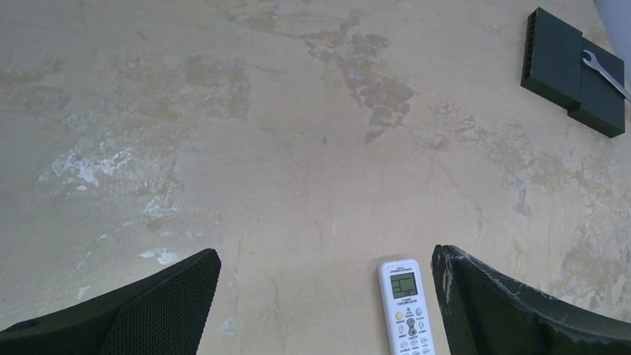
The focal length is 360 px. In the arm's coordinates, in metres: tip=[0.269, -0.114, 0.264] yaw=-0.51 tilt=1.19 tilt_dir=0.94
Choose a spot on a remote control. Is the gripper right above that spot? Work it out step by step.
Remote control: pixel (407, 321)
Spot straight below the gripper: (268, 291)
Gap right in the image ~ 0.150 m
Gap up in the image ~ -0.031 m
Image right, in the arm's axes = (cos(yaw), sin(yaw)) = (cos(-0.51), sin(-0.51)) = (0.873, -0.488)
Image up, in the arm's axes = (-sin(yaw), cos(yaw)) = (0.488, 0.873)
Move = gap right * image right + gap up * image up = 0.150 * (0.873, -0.488) + (-0.031) * (0.488, 0.873) = (0.116, -0.100) m
Goal = tip + move = (0.269, -0.114) + (0.116, -0.100) = (0.385, -0.214) m
Distance to move = sqrt(0.116**2 + (-0.100)**2) = 0.153 m
Lined up (within 0.02 m)? 0.153 >= 0.02, so no
